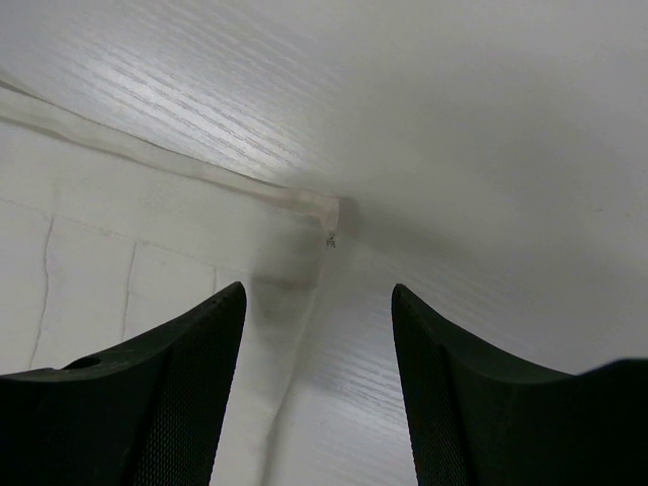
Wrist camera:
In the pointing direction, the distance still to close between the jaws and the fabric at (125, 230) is 3 cm.
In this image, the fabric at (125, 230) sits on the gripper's left.
